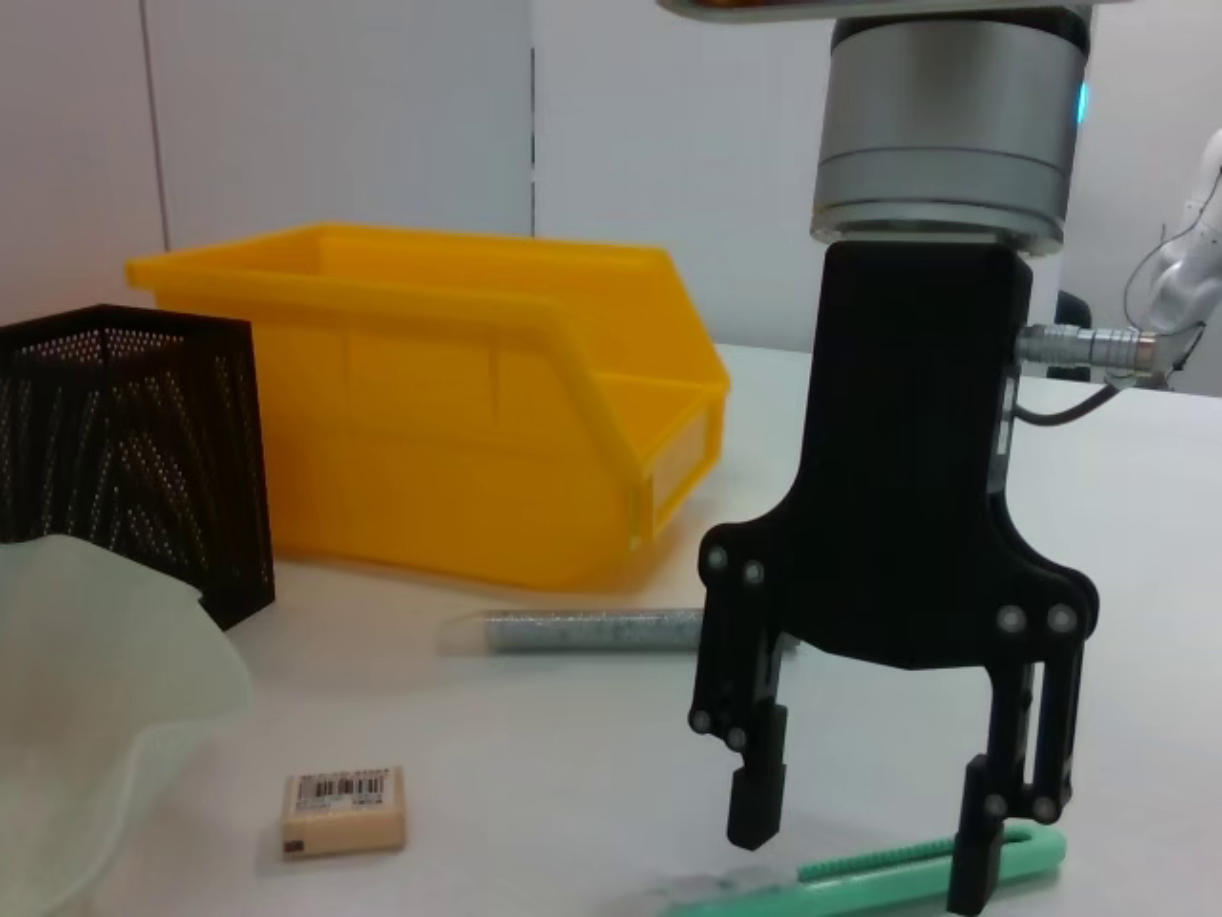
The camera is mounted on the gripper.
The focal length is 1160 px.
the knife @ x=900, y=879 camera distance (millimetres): 294
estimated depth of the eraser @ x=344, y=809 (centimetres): 30.7
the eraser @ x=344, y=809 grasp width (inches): 0.8
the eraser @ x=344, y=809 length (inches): 1.2
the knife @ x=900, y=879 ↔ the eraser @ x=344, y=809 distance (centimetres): 14.3
